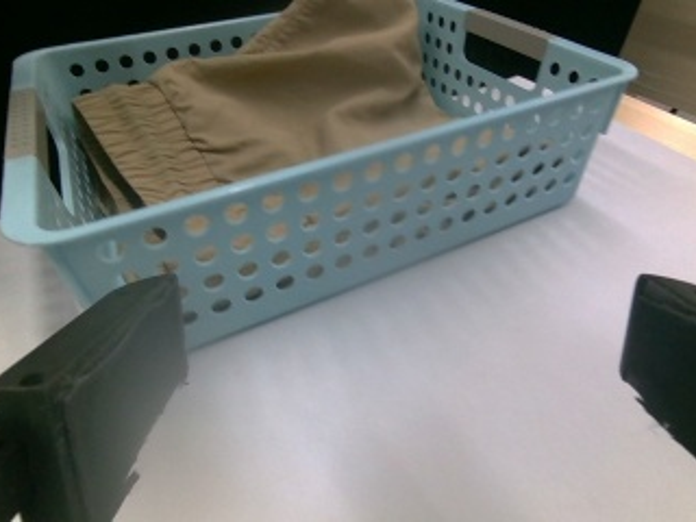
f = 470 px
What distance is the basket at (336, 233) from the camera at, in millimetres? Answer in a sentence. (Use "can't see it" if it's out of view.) I'd say 210 millimetres.
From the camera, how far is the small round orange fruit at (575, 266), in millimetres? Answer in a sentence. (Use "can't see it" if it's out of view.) can't see it
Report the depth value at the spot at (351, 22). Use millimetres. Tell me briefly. Close to 331 millimetres.
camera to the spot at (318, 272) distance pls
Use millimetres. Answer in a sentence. Its depth is about 225 millimetres.
